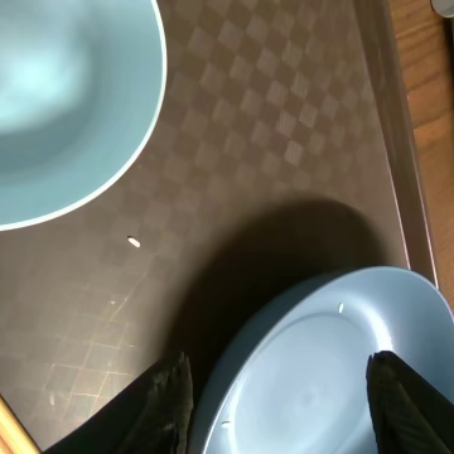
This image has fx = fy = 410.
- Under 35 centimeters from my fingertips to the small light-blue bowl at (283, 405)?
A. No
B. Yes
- B. Yes
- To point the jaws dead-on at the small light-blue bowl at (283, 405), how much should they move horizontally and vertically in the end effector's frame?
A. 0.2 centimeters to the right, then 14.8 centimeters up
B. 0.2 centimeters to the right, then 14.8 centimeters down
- B. 0.2 centimeters to the right, then 14.8 centimeters down
